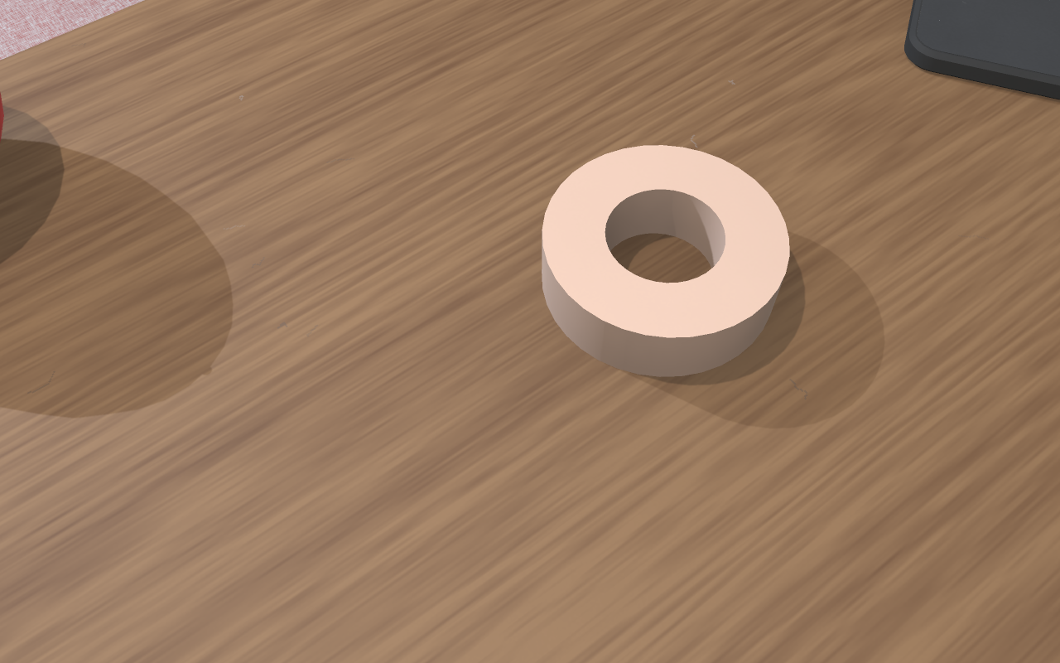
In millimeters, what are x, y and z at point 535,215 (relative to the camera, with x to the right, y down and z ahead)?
(2, -35, 277)

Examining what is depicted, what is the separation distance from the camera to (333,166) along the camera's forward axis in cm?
28.8

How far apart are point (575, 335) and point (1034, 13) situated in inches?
7.95

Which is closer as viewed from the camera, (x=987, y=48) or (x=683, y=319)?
(x=683, y=319)

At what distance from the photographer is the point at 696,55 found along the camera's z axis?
31.5 centimetres

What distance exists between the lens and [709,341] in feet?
0.77

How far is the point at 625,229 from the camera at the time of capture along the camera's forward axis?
0.27 metres

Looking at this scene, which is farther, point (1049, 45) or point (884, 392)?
point (1049, 45)

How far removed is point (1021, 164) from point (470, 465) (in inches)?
7.66

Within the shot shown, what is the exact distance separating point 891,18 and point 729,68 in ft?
0.21

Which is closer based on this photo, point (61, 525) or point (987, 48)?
point (61, 525)

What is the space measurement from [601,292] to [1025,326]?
0.12 metres

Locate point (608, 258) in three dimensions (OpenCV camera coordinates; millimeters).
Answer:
(20, -19, 244)

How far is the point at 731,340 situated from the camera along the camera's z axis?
23.8cm

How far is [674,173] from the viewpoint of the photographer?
0.26 meters

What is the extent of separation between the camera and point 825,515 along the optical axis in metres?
0.22

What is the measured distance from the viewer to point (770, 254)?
0.801 ft

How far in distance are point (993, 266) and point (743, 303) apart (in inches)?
3.32

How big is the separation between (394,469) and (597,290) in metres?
0.07

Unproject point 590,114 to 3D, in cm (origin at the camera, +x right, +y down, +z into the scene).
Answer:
(1.9, -7.0, 30.0)

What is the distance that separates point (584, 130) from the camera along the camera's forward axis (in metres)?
0.30
